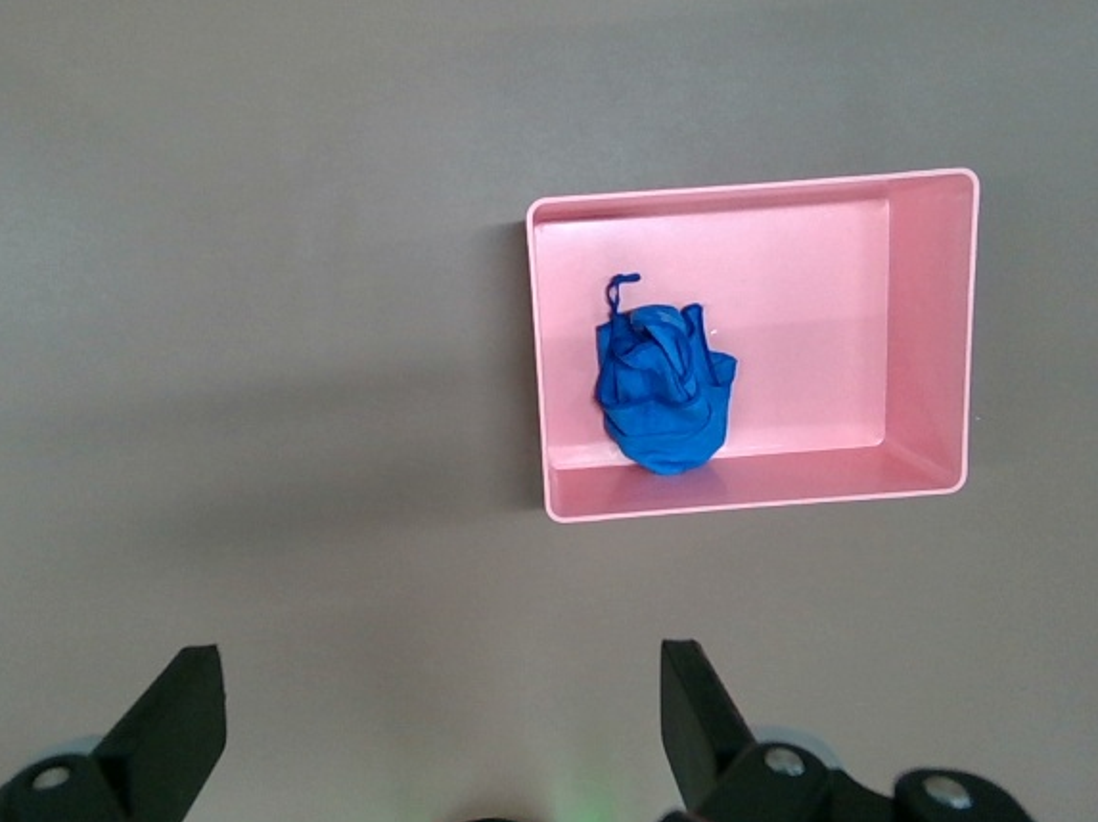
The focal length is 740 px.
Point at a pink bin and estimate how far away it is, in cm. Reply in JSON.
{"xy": [834, 282], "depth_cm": 62.4}
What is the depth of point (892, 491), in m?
0.570
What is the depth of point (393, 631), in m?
0.685
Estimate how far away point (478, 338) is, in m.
0.633
